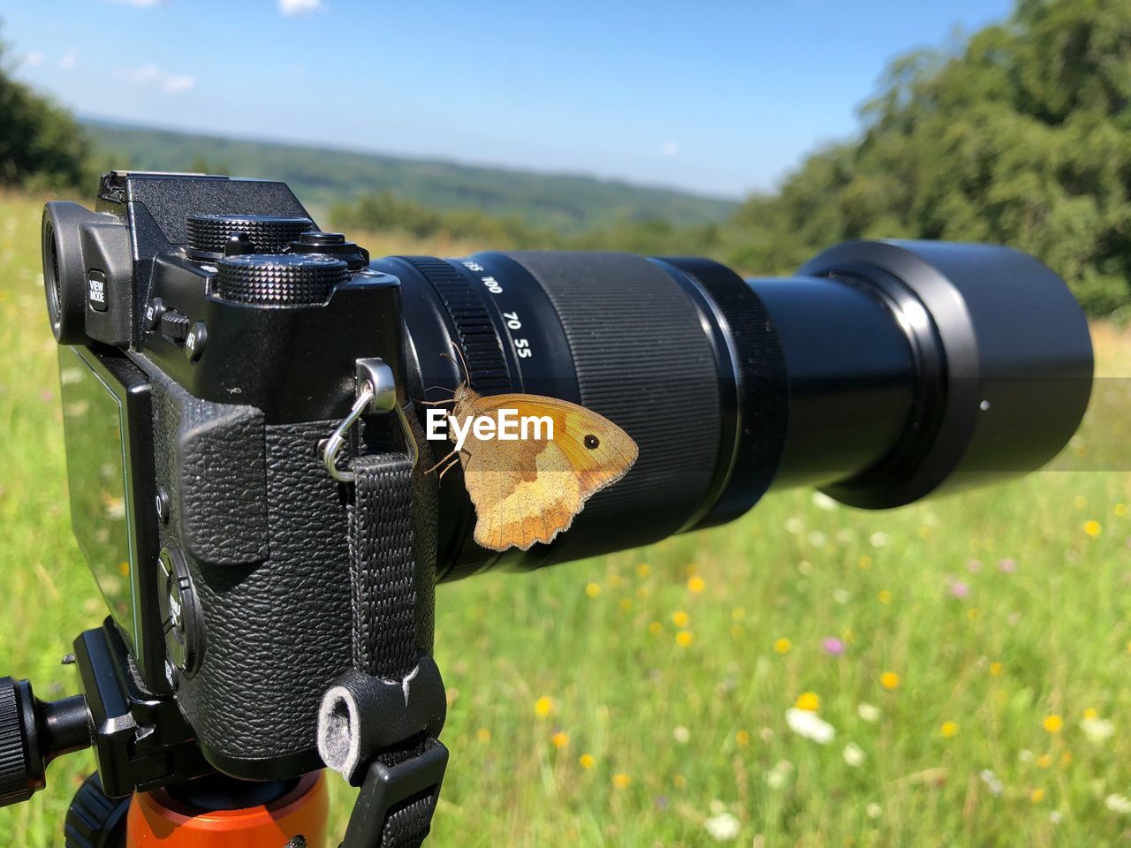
Q: How broad is the butterfly? Round it.
A: Roughly 3 cm.
Q: From this vantage point, how far off is the telephoto lens? Round it.
A: Roughly 24 cm.
